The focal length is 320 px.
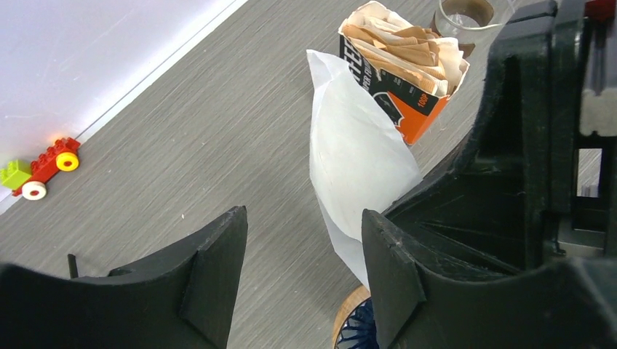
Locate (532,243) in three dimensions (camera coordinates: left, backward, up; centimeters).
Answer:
(-7.0, -9.7, -2.1)

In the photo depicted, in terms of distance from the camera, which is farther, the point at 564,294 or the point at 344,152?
the point at 344,152

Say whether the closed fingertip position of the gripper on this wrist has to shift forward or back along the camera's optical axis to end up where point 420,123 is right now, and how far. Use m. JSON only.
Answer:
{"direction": "forward", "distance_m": 0.223}

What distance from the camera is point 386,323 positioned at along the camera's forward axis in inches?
3.98

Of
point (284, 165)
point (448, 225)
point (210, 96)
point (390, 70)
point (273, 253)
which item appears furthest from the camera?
point (210, 96)

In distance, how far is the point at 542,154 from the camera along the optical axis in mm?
80

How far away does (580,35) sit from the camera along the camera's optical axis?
2.67 inches

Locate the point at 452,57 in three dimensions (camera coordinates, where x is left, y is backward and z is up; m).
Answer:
(-0.146, -0.315, 0.120)

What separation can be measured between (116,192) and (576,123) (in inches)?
21.08

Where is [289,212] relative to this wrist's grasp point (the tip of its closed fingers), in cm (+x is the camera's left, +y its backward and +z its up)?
(2.4, -28.8, -3.2)

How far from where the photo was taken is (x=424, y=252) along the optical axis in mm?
91

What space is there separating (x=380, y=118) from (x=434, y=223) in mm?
54

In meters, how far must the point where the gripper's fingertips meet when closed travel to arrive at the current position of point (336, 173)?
0.025

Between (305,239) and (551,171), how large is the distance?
36.1cm

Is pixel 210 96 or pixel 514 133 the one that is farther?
pixel 210 96

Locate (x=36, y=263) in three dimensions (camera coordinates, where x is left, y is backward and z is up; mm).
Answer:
(403, -460, -129)

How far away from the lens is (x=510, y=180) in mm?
98

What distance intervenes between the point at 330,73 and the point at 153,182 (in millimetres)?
410

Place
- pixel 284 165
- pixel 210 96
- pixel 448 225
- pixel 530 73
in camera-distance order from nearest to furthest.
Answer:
1. pixel 530 73
2. pixel 448 225
3. pixel 284 165
4. pixel 210 96

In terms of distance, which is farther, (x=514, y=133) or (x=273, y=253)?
(x=273, y=253)

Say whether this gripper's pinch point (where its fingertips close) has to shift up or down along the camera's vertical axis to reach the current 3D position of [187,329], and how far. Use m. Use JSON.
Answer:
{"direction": "down", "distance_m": 0.019}

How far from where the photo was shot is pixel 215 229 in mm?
111

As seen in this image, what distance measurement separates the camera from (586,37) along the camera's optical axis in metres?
0.076

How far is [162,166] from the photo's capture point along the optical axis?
47.5 cm

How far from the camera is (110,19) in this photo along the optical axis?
42.8cm

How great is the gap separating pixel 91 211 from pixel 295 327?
0.348 m

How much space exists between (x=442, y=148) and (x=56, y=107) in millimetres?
565
